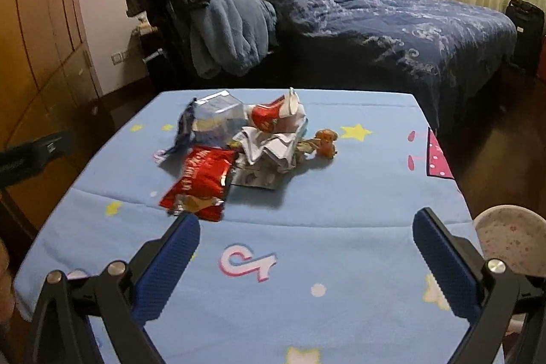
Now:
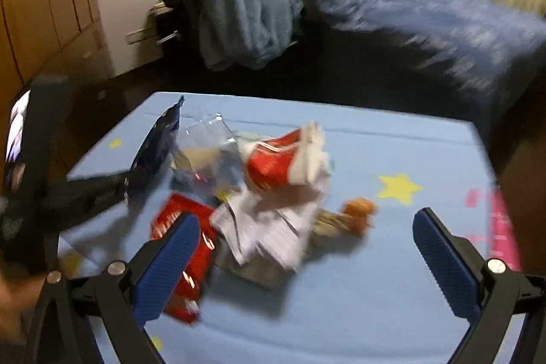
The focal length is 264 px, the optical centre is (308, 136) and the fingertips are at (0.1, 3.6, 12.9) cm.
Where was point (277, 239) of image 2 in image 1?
[275, 146]
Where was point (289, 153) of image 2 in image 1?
[277, 106]
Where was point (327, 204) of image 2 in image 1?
[305, 135]
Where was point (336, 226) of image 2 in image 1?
[312, 146]
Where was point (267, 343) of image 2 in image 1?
[273, 224]
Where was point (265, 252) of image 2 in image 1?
[269, 152]
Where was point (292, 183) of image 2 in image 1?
[282, 117]
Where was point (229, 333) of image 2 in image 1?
[244, 222]
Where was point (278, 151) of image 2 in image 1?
[270, 107]
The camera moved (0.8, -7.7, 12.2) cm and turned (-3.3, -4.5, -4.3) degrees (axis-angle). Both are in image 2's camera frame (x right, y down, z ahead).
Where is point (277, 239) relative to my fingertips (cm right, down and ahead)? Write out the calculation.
Same point in image 1: (275, 146)
Lens distortion: small
With the camera's turn undone = (275, 146) rotated by (3.3, 4.5, 4.3) degrees = (296, 129)
Disparity in y = 129 - 239 = -110 px
Pixels from centre = 129 - 136 = -7 px
Depth = (focal length * move down - pixels from centre * move ahead) / disparity = (264 * (-7.7) - (-7) * 12.2) / (-110) = (-2032.8 - (-85.4)) / (-110) = -1947.4 / (-110) = 17.7 cm
Right of the camera: about -2.2 cm
Down from the camera: about 7.2 cm
Offset = (right, down, depth) - fingertips = (-2.2, 7.2, 17.7) - (0.1, 3.6, 12.9) = (-2.3, 3.6, 4.8) cm
Between the fingers? no
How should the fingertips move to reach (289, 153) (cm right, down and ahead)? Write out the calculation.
Same point in image 1: (277, 106)
Lens distortion: small
With the camera's turn undone = (277, 106) rotated by (3.3, 4.5, 4.3) degrees = (301, 89)
Disparity in y = 89 - 153 = -64 px
Pixels from centre = 89 - 136 = -47 px
Depth = (focal length * move down - pixels from centre * move ahead) / disparity = (264 * (-7.7) - (-47) * 12.2) / (-64) = (-2032.8 - (-573.4)) / (-64) = -1459.4 / (-64) = 22.8 cm
Right of the camera = (x - centre x) * depth / focal length = (289 - 308) * 22.8 / 264 = -1.6 cm
Down from the camera = (y - centre y) * depth / focal length = (153 - 136) * 22.8 / 264 = 1.5 cm
Offset = (right, down, depth) - fingertips = (-1.6, 1.5, 22.8) - (0.1, 3.6, 12.9) = (-1.7, -2.1, 9.9) cm
Between the fingers? no
